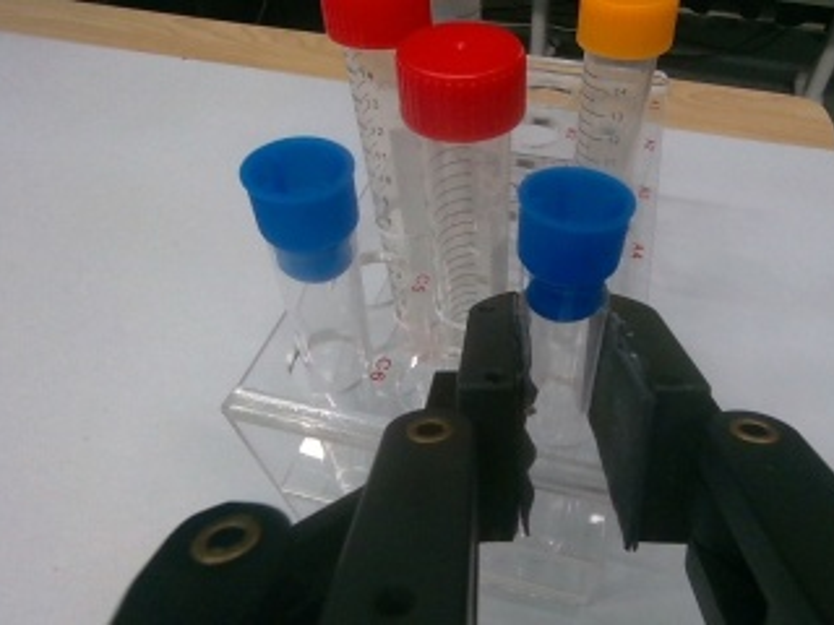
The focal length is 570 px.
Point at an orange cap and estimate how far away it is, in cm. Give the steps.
Position in the image: (626, 27)
Edge pixels: (579, 29), (673, 29)
Span in pixels = 673 − 579 = 94 px
Real span ≈ 2.0 cm
Distance = focal length × real span / span in pixels = 570 × 2.0 / 94 = 12.1 cm
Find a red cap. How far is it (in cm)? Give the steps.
Position in the image: (462, 58)
Edge pixels: (400, 82), (525, 82)
Span in pixels = 525 − 400 = 125 px
Real span ≈ 1.9 cm
Distance = focal length × real span / span in pixels = 570 × 1.9 / 125 = 8.7 cm
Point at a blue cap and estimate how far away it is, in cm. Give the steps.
Position in the image: (298, 170)
Edge pixels: (294, 140), (307, 280)
Span in pixels = √((307 − 294)² + (280 − 140)²) = 141 px
Real span ≈ 2.2 cm
Distance = focal length × real span / span in pixels = 570 × 2.2 / 141 = 8.9 cm
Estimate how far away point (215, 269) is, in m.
0.233
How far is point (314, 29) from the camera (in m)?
1.469
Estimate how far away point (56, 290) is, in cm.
22.5
